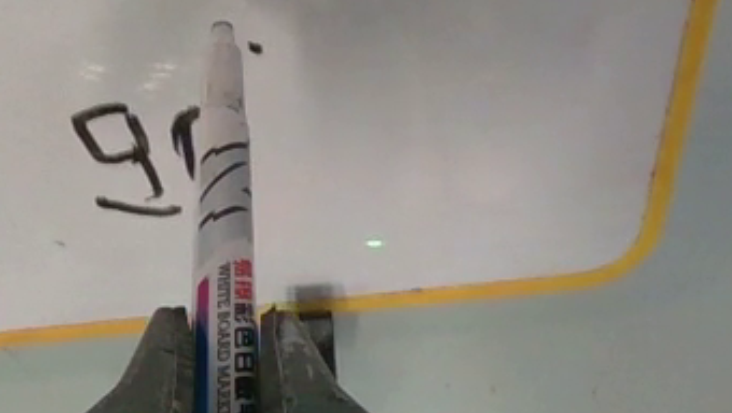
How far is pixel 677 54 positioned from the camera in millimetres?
227

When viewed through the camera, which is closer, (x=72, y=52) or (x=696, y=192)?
(x=72, y=52)

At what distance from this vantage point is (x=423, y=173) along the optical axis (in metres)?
0.24

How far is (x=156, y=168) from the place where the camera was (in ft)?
0.75

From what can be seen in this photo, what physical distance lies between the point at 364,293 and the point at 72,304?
8.3cm

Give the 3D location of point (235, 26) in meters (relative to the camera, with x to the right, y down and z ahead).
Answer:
(-0.030, -0.040, 0.205)

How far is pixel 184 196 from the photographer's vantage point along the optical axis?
235 millimetres

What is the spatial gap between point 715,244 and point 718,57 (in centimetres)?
6.0

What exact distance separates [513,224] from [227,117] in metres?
0.12

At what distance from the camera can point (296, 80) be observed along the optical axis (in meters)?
0.22

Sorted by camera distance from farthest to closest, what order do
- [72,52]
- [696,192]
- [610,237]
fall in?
[696,192], [610,237], [72,52]

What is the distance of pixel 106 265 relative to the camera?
0.25m

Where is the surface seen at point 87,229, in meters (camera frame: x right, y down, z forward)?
(-0.074, 0.006, 0.237)

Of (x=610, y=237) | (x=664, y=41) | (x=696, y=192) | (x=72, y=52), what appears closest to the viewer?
(x=72, y=52)

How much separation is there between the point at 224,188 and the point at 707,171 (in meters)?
0.20

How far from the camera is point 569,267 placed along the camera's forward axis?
0.27m

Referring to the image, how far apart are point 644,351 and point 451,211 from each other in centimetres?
8.9

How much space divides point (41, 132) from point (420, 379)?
14.0 cm

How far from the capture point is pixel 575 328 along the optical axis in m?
0.30

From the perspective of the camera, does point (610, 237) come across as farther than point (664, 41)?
Yes

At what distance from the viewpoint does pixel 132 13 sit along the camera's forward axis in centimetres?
20.0

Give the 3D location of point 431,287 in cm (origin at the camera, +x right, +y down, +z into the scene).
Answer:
(1.7, 2.3, 26.6)
